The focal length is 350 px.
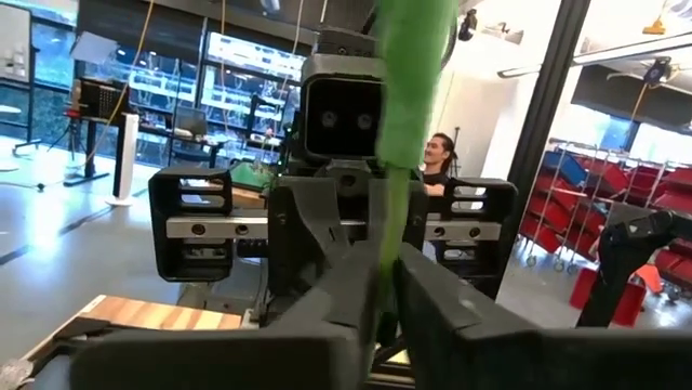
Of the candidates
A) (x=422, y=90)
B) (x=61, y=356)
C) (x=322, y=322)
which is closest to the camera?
(x=322, y=322)

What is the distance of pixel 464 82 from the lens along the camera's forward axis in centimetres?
456.6

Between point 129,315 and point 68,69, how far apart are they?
4.709 meters

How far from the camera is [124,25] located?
411.1 cm

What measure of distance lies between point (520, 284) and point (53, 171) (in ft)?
17.821

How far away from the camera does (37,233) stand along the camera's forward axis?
271.8cm

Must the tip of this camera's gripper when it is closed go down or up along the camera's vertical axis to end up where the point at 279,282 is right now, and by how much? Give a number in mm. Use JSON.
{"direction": "down", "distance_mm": 21}

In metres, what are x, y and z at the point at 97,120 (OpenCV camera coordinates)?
(-2.597, -0.800, 3.576)

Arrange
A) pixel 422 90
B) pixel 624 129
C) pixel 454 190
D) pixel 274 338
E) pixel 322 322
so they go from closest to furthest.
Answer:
1. pixel 274 338
2. pixel 322 322
3. pixel 422 90
4. pixel 454 190
5. pixel 624 129

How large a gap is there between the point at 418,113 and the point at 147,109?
477.7 cm

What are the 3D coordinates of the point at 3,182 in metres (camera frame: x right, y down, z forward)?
(-3.448, -0.158, 3.460)

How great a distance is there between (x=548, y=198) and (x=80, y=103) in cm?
535.4

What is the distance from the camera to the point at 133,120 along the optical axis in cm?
363.5

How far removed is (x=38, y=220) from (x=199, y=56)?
2500 mm

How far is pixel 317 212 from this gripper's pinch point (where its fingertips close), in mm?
52

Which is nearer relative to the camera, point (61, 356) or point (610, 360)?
point (610, 360)

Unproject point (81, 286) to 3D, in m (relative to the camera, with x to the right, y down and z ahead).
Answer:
(-1.715, 0.563, 2.217)

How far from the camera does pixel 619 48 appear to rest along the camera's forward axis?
277.4cm

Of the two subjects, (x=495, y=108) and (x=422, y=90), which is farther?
(x=495, y=108)

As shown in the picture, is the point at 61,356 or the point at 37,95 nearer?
the point at 61,356

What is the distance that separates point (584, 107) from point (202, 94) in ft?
15.283

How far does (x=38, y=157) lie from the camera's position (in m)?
4.105

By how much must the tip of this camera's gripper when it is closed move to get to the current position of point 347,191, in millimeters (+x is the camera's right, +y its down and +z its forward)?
(-11, -23, 73)

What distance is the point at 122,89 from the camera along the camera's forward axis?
11.851 feet

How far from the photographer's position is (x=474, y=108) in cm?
460.5

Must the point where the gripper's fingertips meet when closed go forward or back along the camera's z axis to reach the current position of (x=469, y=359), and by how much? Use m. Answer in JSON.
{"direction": "back", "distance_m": 0.058}

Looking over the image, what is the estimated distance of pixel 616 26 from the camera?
2.739m
